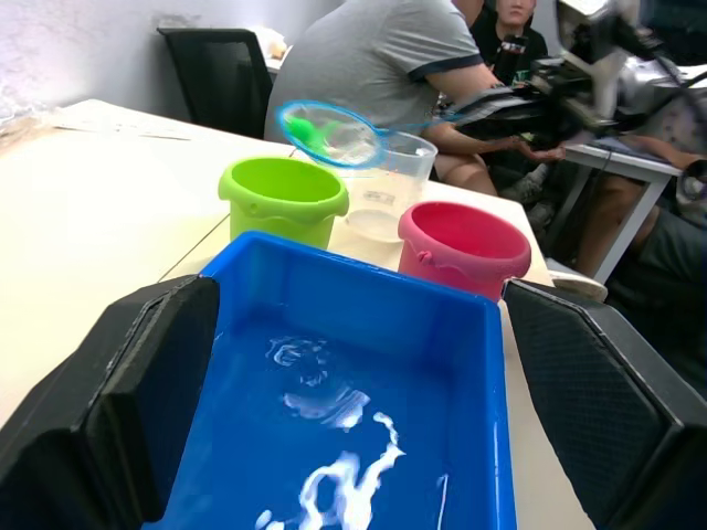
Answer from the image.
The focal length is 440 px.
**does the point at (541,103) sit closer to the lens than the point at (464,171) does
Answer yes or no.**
yes

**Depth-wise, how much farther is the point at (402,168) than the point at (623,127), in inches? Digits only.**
8

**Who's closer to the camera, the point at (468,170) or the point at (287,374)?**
point at (287,374)

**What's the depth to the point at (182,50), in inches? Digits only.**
40

